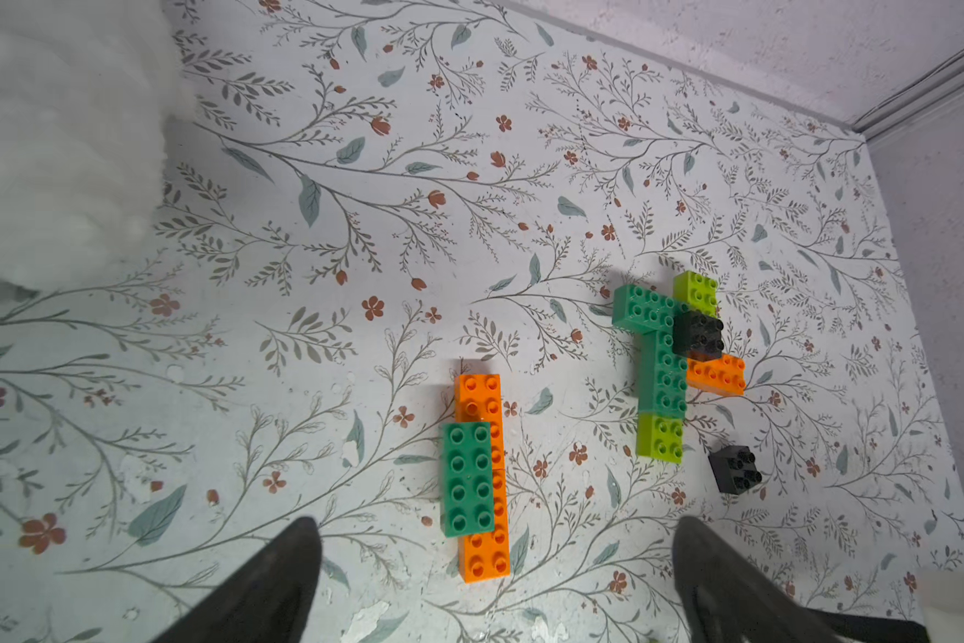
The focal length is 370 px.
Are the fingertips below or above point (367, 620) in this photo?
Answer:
above
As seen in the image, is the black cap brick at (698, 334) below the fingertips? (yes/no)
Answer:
no
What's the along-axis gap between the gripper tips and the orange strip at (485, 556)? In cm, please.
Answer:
9.3 cm
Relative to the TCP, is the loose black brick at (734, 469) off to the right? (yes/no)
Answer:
yes
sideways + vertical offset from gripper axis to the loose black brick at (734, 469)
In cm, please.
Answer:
21.0 cm to the right / 16.9 cm down
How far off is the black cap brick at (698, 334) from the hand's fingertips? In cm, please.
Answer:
27.0 cm
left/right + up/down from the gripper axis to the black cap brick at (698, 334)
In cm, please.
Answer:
16.3 cm to the right / 5.6 cm down
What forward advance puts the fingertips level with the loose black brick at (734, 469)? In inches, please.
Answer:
7.0 in
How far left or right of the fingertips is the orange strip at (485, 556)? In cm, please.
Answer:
1.1 cm to the left
